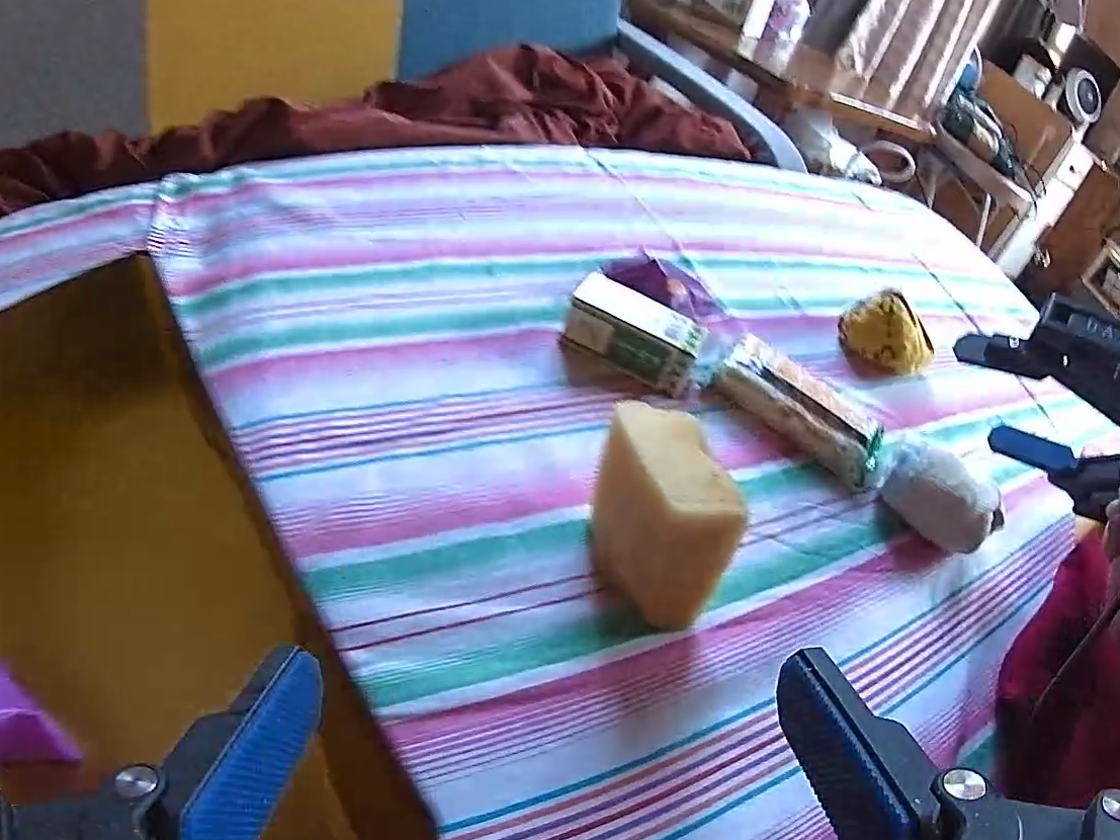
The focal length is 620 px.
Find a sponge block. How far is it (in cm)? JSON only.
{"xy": [666, 510], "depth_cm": 19.8}
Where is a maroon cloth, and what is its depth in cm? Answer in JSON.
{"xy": [509, 94], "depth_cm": 54.5}
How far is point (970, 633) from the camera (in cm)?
26.9
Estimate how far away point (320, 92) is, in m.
0.756
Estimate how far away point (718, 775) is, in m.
0.205
